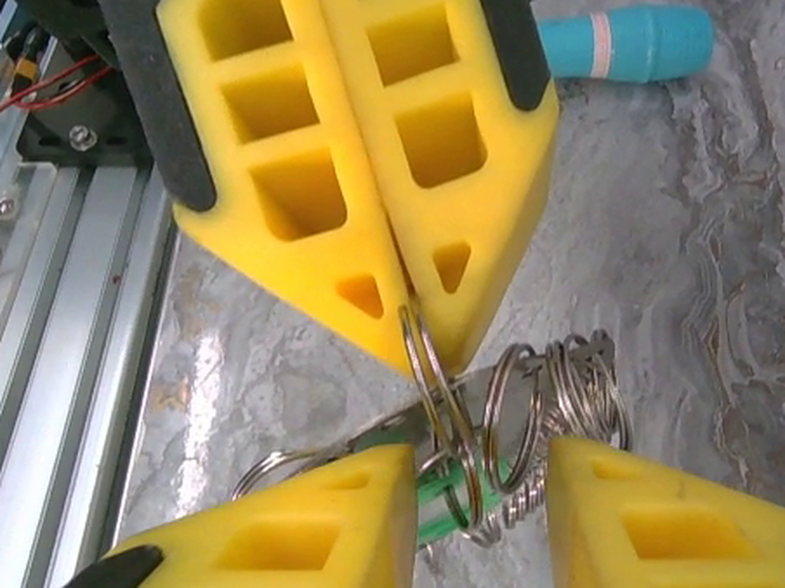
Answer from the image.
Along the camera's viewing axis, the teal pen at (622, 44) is 38 cm out.
